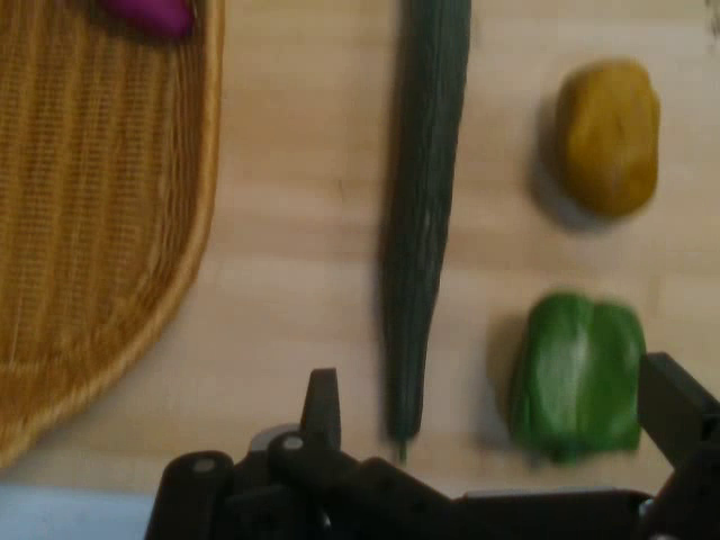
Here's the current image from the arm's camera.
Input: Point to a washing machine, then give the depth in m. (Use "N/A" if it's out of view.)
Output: N/A
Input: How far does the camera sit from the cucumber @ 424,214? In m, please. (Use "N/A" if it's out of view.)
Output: 0.395 meters
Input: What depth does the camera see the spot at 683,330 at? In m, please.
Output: 0.406 meters
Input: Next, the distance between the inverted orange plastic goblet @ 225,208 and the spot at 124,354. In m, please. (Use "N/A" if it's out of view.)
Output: N/A
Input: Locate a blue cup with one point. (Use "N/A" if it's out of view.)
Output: N/A
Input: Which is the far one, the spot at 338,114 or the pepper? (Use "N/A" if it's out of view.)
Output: The spot at 338,114
